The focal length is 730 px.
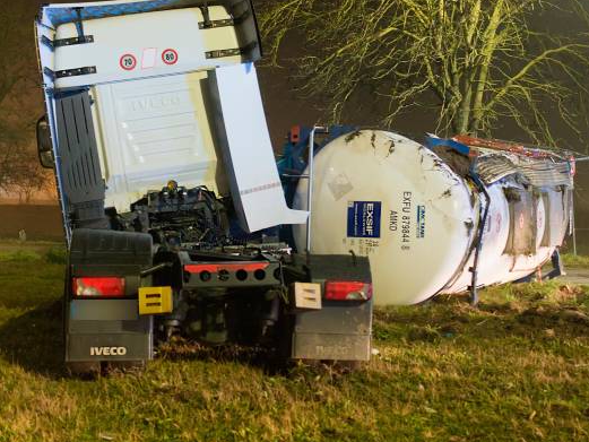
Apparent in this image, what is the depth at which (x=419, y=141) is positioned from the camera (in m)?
8.23

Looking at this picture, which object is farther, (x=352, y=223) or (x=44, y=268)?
(x=44, y=268)

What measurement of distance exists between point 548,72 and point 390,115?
16.6 ft

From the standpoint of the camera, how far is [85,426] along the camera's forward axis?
13.9 ft

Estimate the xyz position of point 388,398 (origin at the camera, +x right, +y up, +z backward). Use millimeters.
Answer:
(637, -1205, -4954)

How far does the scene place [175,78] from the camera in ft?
23.6

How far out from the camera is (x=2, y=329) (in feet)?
24.7

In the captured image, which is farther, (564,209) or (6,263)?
(6,263)

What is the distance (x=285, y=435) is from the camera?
161 inches

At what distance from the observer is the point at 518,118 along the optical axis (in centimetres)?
1563

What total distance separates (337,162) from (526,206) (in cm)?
339

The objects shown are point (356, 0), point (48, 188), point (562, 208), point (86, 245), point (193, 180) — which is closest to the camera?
point (86, 245)

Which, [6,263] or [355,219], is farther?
[6,263]

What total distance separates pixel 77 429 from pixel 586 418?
308 cm

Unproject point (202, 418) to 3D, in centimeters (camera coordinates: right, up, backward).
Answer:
(-55, -119, -439)

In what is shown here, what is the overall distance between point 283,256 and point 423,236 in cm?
251

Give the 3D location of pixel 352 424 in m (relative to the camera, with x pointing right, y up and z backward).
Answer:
(0.34, -1.22, -4.36)

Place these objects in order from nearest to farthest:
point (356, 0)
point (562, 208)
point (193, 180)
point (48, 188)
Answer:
point (193, 180)
point (562, 208)
point (356, 0)
point (48, 188)

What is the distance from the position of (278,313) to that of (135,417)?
1455 millimetres

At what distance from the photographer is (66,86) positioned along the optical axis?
7033mm

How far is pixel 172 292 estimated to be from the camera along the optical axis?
498 centimetres

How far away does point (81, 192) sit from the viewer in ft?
22.7

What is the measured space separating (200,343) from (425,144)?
11.5 feet
